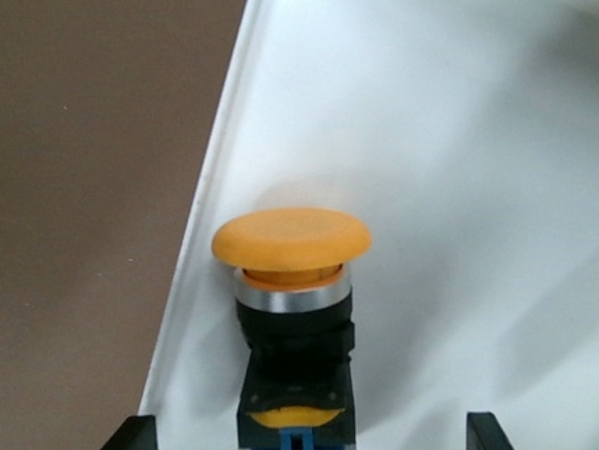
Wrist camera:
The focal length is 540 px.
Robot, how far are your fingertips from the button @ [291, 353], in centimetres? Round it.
Roughly 4 centimetres.
